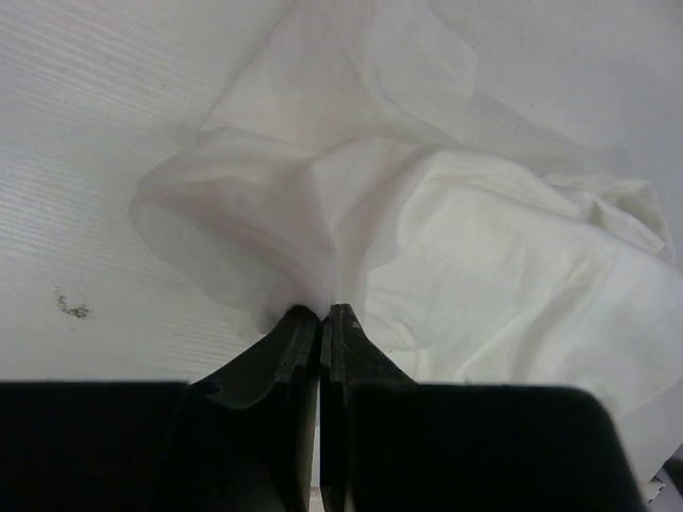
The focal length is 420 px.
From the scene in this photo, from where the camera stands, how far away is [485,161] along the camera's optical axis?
0.208m

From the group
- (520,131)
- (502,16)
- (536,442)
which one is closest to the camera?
(536,442)

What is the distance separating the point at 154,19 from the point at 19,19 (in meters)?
0.050

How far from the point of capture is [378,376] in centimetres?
8.0

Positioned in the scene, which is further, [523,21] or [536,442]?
[523,21]

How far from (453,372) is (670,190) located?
0.260 meters

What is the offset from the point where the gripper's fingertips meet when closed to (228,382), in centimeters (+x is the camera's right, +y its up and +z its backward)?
(-1.4, -0.5, 7.4)

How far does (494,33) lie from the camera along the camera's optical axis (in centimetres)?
23.8

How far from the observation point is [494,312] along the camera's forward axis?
0.244m

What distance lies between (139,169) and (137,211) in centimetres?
2.2

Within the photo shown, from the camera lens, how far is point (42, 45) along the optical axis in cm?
17.2

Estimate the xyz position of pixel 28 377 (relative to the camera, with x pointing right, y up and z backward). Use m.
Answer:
(-0.175, -0.065, -0.233)

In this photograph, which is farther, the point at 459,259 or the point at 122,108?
the point at 459,259

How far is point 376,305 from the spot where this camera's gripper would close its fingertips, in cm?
8.7

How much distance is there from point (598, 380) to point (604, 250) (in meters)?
0.093

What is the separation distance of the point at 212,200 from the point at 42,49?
3.60 inches

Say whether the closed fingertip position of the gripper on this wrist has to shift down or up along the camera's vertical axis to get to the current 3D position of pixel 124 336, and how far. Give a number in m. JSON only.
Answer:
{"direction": "down", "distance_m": 0.027}

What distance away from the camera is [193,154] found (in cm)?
20.7

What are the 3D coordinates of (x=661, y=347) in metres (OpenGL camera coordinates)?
(0.197, -0.052, -0.251)

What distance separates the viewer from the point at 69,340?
0.232m

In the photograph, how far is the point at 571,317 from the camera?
0.801ft

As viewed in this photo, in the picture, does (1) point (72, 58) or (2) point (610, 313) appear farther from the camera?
(2) point (610, 313)

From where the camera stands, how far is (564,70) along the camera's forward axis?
0.265m

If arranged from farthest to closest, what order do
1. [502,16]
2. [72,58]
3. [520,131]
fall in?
[520,131]
[502,16]
[72,58]

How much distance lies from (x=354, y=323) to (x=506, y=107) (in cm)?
21.3

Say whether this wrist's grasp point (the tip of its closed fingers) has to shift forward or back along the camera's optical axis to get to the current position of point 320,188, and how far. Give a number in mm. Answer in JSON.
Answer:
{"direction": "forward", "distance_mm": 57}

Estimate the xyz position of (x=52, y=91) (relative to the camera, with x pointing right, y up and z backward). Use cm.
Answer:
(-12.4, 7.5, -18.0)
